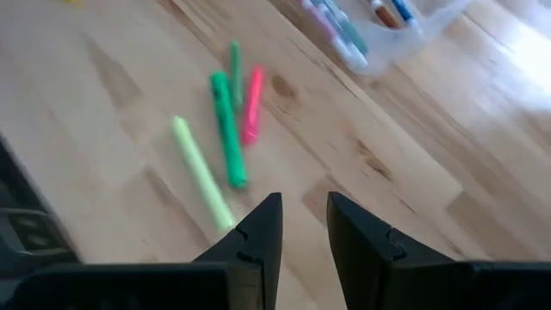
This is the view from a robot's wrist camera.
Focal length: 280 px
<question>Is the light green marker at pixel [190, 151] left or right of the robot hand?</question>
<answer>From what I can see, left.</answer>
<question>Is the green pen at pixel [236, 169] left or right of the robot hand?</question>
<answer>From what I can see, left.</answer>
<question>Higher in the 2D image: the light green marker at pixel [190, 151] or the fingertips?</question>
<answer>The light green marker at pixel [190, 151] is higher in the 2D image.</answer>
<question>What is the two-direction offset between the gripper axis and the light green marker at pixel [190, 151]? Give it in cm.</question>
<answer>It's 9.6 centimeters left and 3.4 centimeters down in the gripper's frame.</answer>
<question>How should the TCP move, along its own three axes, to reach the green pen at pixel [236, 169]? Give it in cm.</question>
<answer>The TCP reaches the green pen at pixel [236, 169] after a tool-frame translation of 5.2 centimeters left, 4.8 centimeters down and 14.3 centimeters forward.</answer>
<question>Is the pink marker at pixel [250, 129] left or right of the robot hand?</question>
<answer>From what I can see, left.</answer>
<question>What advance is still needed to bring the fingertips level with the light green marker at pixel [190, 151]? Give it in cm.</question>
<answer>About 15.1 centimeters, forward only.</answer>
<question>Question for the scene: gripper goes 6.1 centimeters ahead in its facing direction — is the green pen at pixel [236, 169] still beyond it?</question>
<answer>yes</answer>
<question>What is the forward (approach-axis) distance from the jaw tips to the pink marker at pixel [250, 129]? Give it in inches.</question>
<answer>It's 6.9 inches.</answer>
